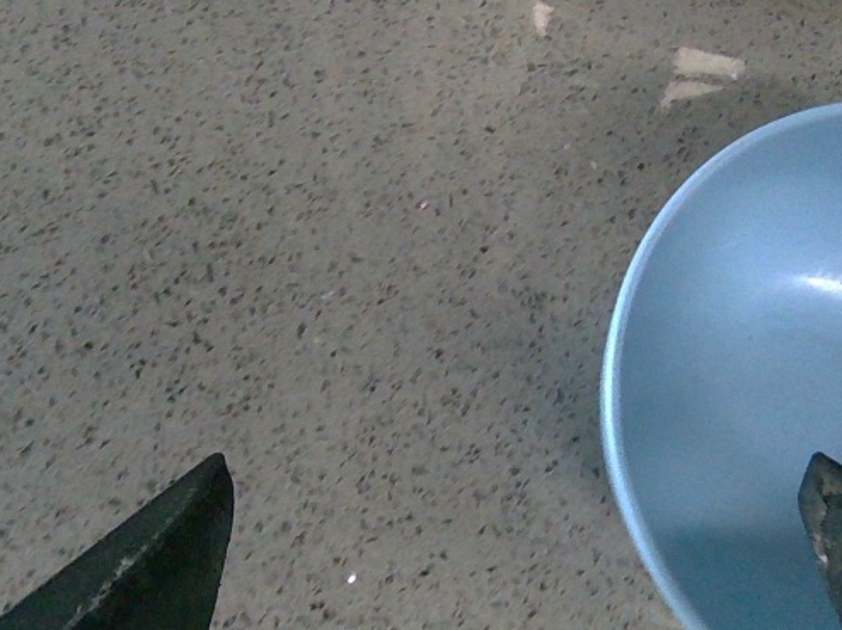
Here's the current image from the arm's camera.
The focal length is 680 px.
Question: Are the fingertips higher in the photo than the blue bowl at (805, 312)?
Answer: no

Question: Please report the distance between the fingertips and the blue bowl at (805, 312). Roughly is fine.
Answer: around 13 cm

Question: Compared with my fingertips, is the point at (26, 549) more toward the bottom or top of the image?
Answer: bottom

